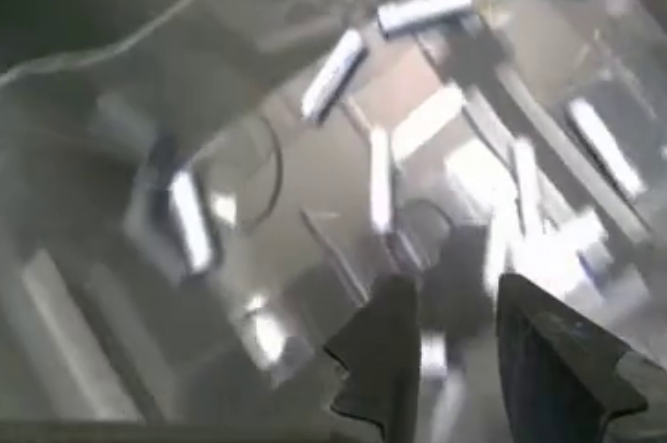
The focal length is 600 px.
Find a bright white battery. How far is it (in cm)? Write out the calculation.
Pixel: (345, 57)
Endpoints: (304, 119), (360, 33)
Apparent size = √((360 - 304)² + (119 - 33)²) = 103 px
True size ≈ 4.4 cm
Distance = focal length × true size / apparent size = 600 × 4.4 / 103 = 25.6 cm
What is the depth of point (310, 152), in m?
0.26
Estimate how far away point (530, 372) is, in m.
0.09
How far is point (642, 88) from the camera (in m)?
0.25
